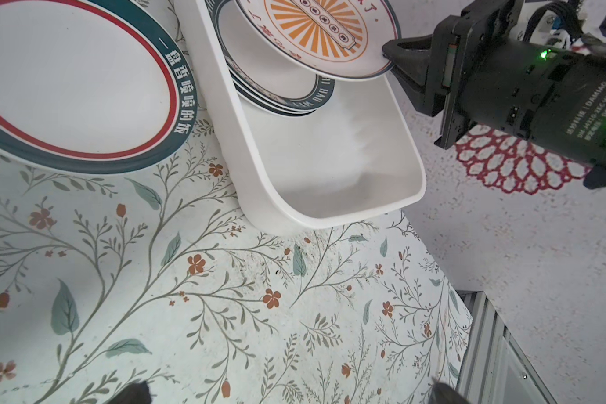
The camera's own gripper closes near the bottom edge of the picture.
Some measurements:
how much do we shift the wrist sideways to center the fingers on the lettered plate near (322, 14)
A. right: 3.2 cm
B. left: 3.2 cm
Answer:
A.
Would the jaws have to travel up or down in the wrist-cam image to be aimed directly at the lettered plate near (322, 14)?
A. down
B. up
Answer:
B.
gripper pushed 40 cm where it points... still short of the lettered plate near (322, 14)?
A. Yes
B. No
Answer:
B.
